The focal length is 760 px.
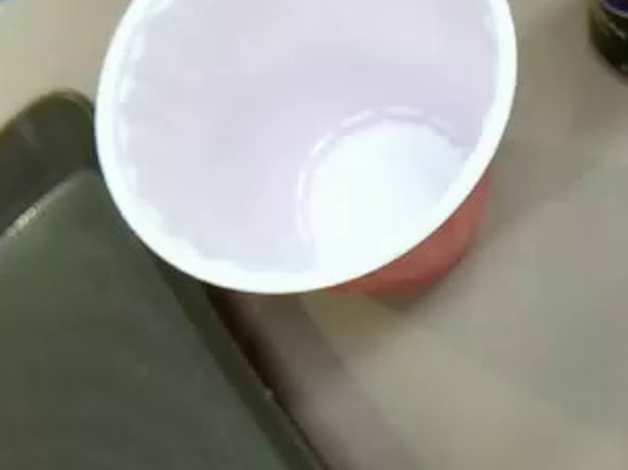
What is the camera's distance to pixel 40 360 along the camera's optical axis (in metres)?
0.263

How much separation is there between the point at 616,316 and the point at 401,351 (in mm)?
71

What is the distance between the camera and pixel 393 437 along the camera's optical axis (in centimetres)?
23.3

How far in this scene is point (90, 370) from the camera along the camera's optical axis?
25.9 centimetres

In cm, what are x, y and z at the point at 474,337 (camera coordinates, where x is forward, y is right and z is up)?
(23.5, 5.1, -3.3)

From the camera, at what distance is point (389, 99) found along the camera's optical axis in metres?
0.245

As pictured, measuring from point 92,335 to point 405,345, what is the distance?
0.363 ft

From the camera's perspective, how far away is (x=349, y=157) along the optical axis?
0.251m

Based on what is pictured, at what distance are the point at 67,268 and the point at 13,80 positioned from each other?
0.276ft

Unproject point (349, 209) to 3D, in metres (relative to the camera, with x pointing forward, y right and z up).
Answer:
(0.247, 0.011, 0.008)

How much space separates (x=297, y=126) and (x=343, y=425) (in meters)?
0.097

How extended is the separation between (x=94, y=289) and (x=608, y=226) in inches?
7.05

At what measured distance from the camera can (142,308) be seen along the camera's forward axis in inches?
10.23

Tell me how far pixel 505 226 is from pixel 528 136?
1.27 inches

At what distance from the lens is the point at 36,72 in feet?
0.946

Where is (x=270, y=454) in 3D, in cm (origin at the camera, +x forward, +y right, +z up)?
(24.1, -1.5, -7.1)

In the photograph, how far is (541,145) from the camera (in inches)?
9.63

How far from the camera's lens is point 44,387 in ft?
0.856
